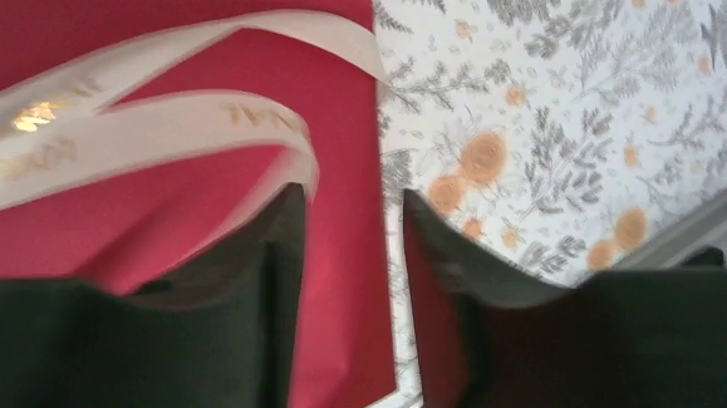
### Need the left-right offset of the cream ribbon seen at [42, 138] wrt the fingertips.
I'd say 122 mm left.

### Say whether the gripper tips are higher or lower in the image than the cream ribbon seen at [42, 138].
The gripper tips are lower in the image.

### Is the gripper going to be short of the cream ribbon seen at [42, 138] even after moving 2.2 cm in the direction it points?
yes

